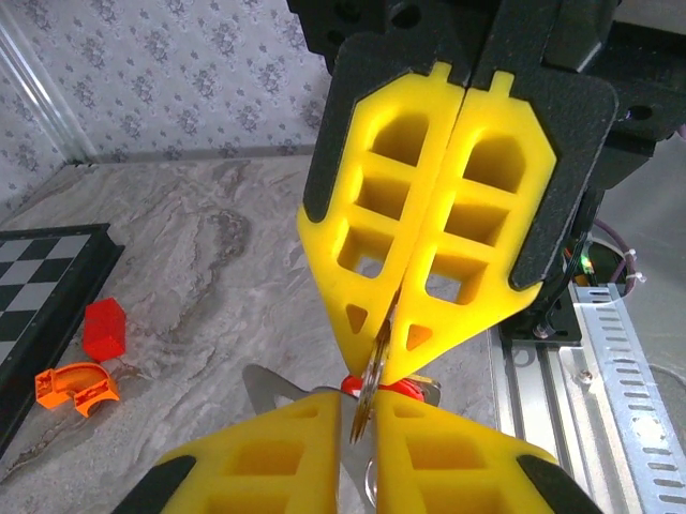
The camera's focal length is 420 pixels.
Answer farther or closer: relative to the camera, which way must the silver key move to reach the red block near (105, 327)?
farther
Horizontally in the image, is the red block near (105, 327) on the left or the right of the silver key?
left
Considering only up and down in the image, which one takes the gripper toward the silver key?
up
